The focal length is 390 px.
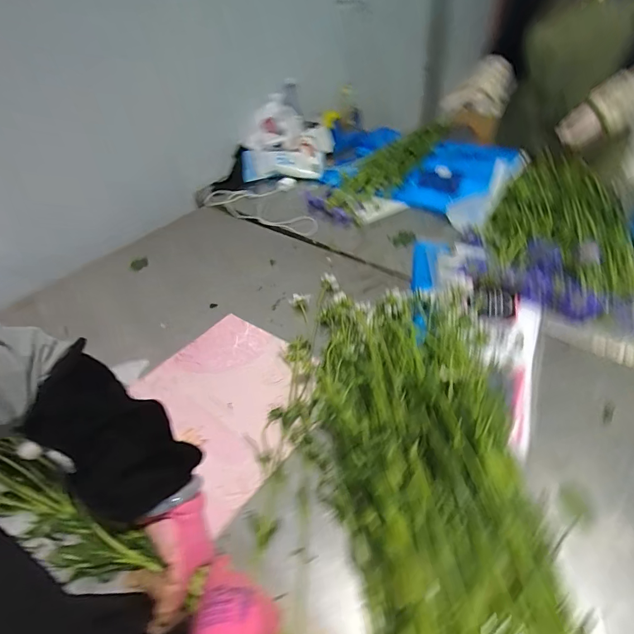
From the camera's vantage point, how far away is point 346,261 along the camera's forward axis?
107.5cm

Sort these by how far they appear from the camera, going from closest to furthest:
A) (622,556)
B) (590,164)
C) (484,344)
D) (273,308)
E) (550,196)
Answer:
1. (622,556)
2. (484,344)
3. (273,308)
4. (550,196)
5. (590,164)

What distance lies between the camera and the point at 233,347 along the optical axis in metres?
0.857

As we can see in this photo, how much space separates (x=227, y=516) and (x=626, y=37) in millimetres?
1748

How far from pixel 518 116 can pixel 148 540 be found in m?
1.837

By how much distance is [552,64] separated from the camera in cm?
135.0

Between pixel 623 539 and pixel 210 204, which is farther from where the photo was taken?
pixel 210 204

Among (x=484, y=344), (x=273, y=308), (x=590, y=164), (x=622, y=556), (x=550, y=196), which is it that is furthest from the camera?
(x=590, y=164)

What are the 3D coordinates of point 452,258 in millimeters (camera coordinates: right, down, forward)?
(357, -154, 1002)

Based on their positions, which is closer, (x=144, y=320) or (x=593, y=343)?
(x=593, y=343)

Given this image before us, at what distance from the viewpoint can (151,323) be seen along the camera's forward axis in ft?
3.089

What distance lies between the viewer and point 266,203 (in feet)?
4.563

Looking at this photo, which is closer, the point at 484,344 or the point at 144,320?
the point at 484,344

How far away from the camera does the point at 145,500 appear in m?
0.387

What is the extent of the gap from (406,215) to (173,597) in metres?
1.082

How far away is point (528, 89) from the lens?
1469mm

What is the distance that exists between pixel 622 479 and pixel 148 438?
27.05 inches

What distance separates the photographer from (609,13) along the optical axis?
119.9 cm

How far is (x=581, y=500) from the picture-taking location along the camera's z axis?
21.79 inches

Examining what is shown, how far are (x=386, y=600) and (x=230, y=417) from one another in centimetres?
38.6

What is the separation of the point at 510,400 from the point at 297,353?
0.414 metres

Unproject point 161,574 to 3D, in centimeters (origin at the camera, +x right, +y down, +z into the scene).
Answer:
(-15.3, 25.4, 38.2)

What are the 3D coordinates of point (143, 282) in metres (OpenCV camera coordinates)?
(-0.480, -0.097, 1.091)
